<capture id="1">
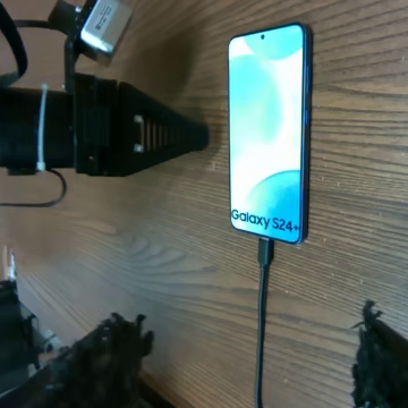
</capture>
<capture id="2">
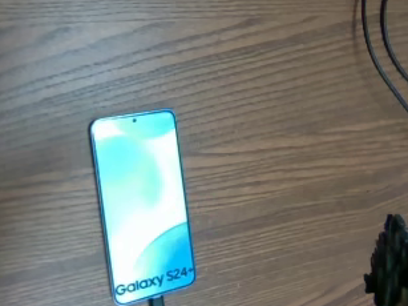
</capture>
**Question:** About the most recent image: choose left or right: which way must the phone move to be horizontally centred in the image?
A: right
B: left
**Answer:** A

